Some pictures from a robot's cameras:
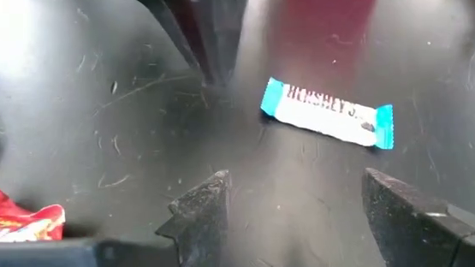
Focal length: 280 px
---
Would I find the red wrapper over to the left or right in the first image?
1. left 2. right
1
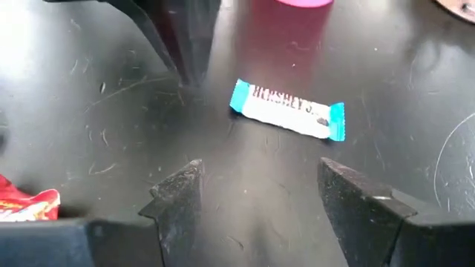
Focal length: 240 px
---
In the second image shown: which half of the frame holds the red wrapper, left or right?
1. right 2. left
2
